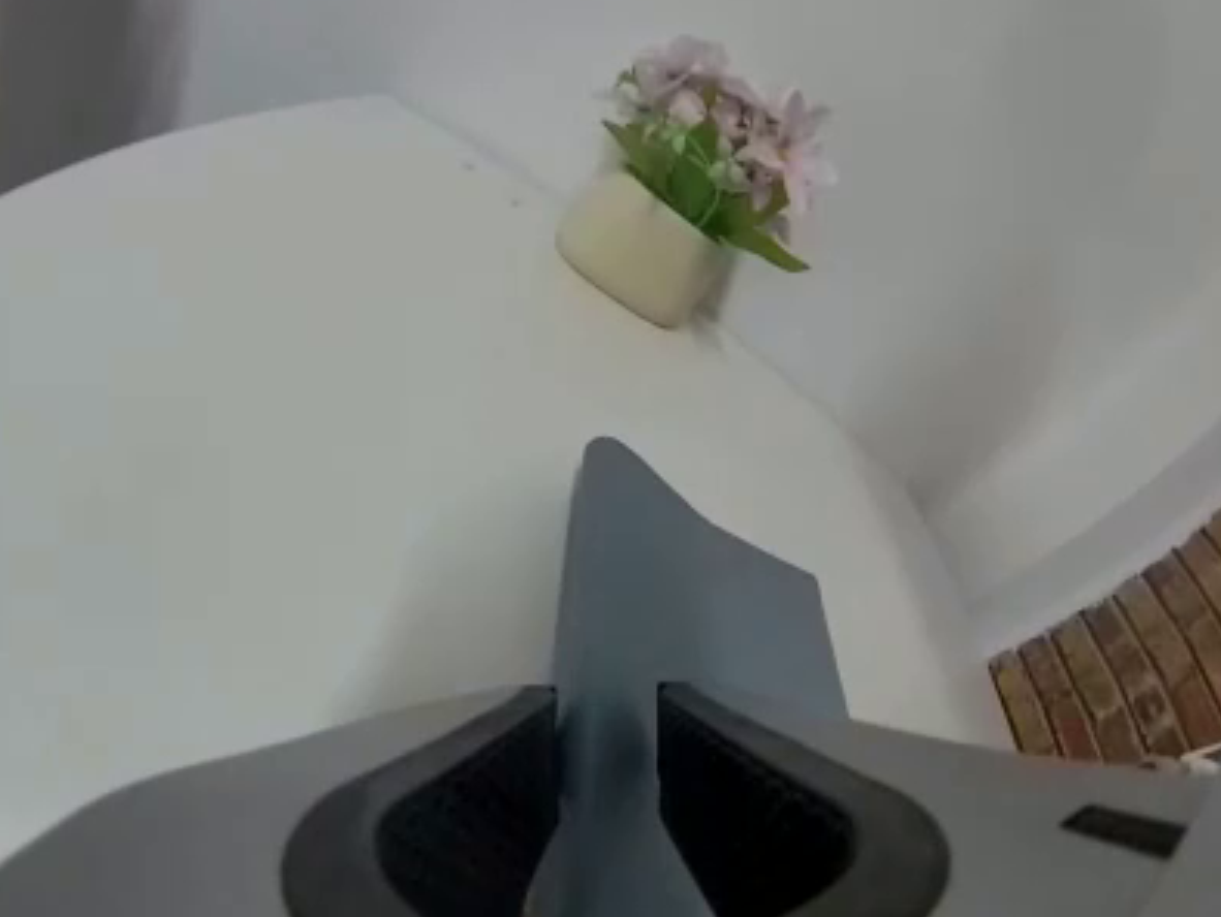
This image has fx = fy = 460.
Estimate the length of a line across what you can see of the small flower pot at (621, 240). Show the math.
Physical size ≈ 12.4 cm
Edges: (574, 201), (702, 300)
Size in the image = √((702 - 574)² + (300 - 201)²) = 162 px
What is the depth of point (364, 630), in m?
0.104
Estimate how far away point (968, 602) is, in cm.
56.5
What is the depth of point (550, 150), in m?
0.391
